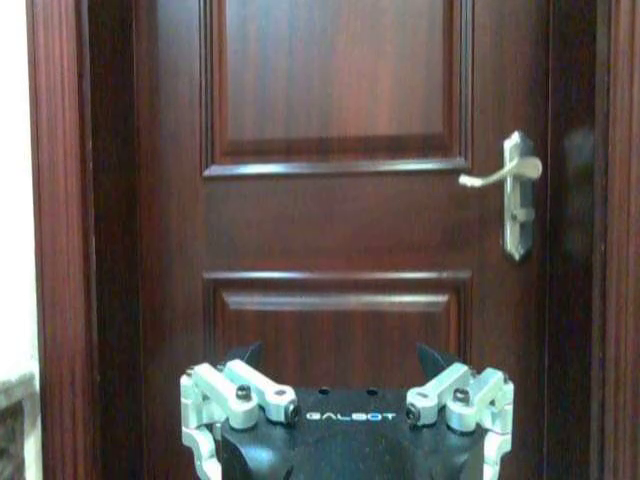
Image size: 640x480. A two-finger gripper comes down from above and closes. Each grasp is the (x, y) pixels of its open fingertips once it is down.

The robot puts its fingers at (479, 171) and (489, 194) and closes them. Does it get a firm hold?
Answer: Yes

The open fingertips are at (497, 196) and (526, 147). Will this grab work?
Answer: Yes

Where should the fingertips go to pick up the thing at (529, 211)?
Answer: [[486, 204], [523, 142]]

